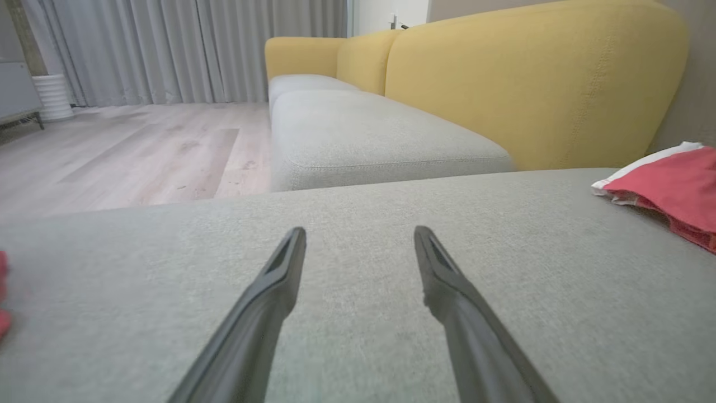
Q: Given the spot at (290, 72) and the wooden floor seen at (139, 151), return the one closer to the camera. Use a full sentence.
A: The nearer to the camera, of the spot at (290, 72) and the wooden floor seen at (139, 151), is the wooden floor seen at (139, 151).
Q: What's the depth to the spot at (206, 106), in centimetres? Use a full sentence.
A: The depth of the spot at (206, 106) is 283.1 centimetres.
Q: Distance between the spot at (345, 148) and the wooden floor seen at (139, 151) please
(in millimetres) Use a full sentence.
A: The spot at (345, 148) and the wooden floor seen at (139, 151) sit about 1586 millimetres from each other.
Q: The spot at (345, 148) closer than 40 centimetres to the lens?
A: no
